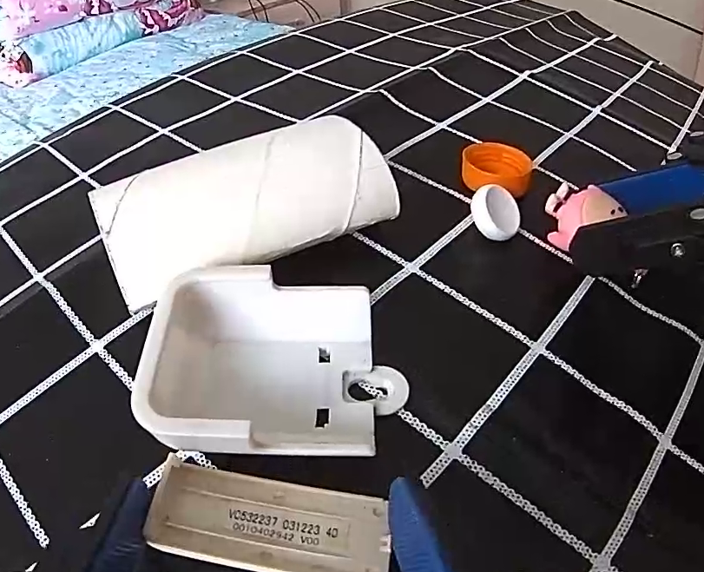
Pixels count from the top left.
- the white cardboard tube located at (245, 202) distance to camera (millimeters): 151
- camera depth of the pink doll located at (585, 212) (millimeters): 160
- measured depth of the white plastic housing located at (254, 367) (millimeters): 133
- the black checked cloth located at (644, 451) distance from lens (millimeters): 121
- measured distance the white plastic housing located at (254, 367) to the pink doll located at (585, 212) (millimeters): 113
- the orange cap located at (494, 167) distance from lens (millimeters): 196
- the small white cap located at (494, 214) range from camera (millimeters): 173
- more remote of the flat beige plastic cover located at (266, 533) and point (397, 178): point (397, 178)
